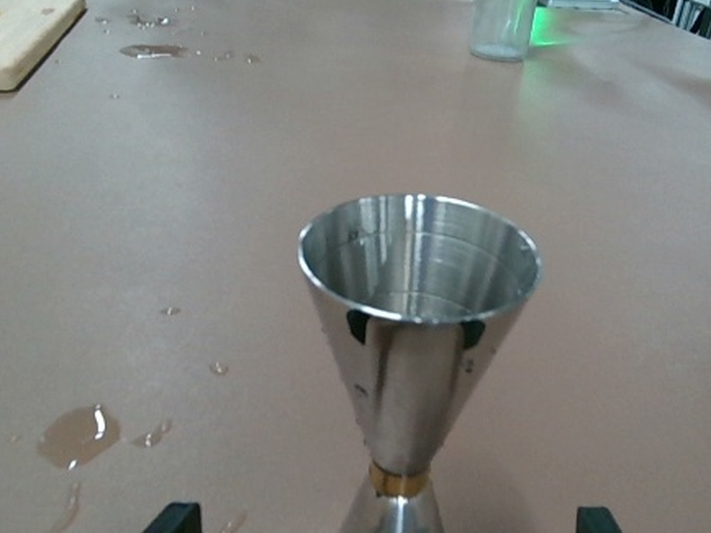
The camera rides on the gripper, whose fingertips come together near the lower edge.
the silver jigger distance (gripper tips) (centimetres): 6.6
